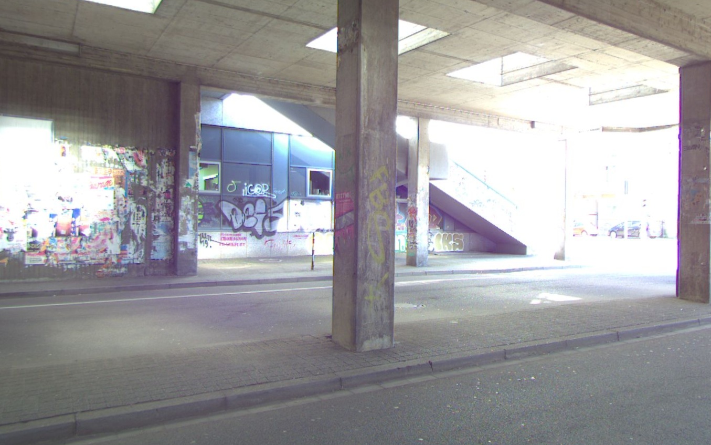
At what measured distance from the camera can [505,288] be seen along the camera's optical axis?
10.7 m

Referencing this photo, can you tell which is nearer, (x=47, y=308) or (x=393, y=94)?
(x=393, y=94)

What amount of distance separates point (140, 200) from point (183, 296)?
366cm

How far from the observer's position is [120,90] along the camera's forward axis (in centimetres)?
1170

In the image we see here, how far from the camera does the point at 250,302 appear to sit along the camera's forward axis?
8.78m

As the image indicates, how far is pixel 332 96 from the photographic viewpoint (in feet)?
18.0

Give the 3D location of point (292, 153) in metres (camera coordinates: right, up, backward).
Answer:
(-2.17, 2.28, -17.70)

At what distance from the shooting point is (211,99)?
16.2 m

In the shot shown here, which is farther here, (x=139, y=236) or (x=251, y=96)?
(x=251, y=96)

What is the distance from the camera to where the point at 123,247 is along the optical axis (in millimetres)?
11816

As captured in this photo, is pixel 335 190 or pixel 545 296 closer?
pixel 335 190

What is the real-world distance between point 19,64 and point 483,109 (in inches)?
513

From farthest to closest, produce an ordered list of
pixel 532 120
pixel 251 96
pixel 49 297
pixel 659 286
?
1. pixel 532 120
2. pixel 251 96
3. pixel 659 286
4. pixel 49 297

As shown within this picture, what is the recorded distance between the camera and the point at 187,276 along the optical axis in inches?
452

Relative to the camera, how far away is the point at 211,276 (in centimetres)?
1166

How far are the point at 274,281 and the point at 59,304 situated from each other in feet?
14.6

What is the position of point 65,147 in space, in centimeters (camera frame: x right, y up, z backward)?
(-627, 155, -1117)

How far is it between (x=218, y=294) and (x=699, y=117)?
910cm

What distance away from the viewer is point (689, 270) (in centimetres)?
912

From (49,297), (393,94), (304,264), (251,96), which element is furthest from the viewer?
(251,96)

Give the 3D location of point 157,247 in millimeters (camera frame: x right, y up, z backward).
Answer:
(-4684, -568, -12214)

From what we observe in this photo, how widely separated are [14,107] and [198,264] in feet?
18.3

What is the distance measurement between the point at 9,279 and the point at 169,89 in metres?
5.19
